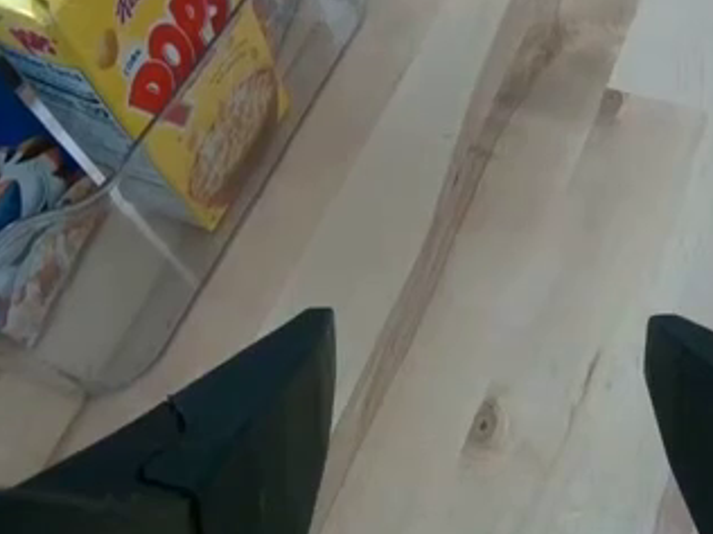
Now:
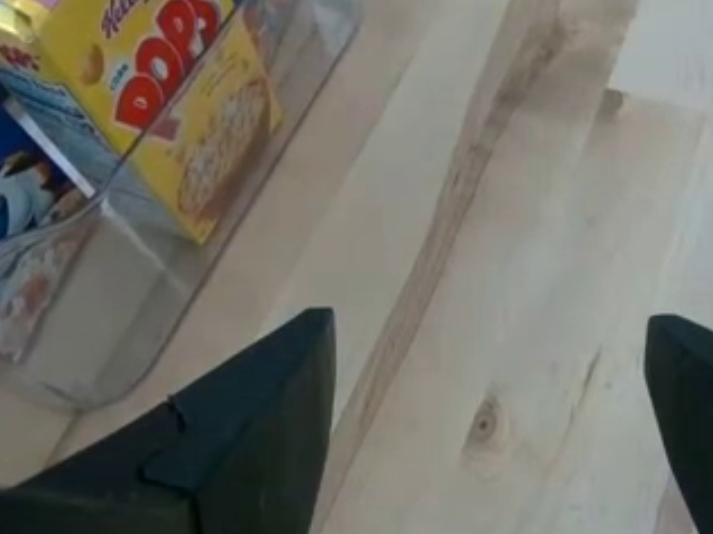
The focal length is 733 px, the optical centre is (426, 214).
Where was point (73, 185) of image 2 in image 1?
[84, 173]
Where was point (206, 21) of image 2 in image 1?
[217, 8]
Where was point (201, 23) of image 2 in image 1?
[212, 10]
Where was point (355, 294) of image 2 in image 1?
[356, 291]
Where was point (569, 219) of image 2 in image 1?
[573, 210]
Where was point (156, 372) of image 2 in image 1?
[165, 358]
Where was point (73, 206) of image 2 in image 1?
[83, 193]
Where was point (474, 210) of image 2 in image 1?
[480, 200]
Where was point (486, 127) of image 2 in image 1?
[491, 119]
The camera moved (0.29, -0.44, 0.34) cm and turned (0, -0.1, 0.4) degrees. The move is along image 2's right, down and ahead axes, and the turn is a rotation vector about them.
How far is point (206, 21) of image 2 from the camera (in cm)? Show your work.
Same point in image 1: (217, 8)
Lens distortion: small
Without the rotation = (217, 8) rotated by (0, 0.1, -0.4) degrees = (217, 10)
Shift in x = 217 - 206 = 11 px
Pixels from centre = 217 - 426 = -209 px
Depth = (focal length · move right - pixels from centre · move ahead) / shift = (733 · 0.29 - (-209) · 0.34) / 11 = (212.57 - (-71.06)) / 11 = 283.63 / 11 = 25.8 cm
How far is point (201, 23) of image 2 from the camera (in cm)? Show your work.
Same point in image 1: (212, 10)
Lens distortion: small
Without the rotation = (212, 10) rotated by (0, 0.1, -0.4) degrees = (212, 12)
Shift in x = 212 - 201 = 11 px
Pixels from centre = 212 - 426 = -214 px
Depth = (focal length · move right - pixels from centre · move ahead) / shift = (733 · 0.29 - (-214) · 0.34) / 11 = (212.57 - (-72.76)) / 11 = 285.33 / 11 = 25.9 cm
